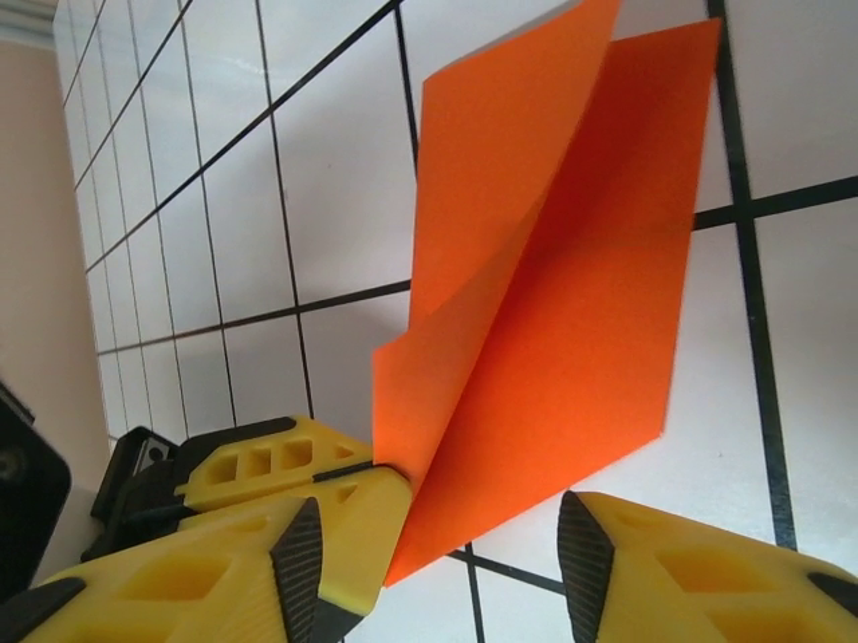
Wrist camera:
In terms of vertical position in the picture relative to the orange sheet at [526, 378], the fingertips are further down.
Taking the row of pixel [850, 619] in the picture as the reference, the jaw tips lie above it.
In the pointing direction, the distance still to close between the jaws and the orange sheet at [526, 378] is 68 millimeters.
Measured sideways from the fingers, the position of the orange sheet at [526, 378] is 27 millimeters to the right.
